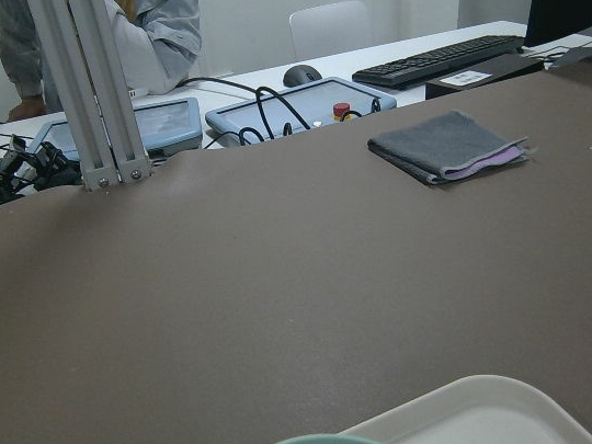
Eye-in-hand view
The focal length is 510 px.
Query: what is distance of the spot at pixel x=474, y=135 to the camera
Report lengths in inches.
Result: 21.5
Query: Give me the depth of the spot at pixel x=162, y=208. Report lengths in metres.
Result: 0.489
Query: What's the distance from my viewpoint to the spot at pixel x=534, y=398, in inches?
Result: 10.1
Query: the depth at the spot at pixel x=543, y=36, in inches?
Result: 30.0
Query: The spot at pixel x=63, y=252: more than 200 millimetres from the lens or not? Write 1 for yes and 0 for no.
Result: 1
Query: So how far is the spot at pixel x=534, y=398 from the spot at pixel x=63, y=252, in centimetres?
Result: 37.3
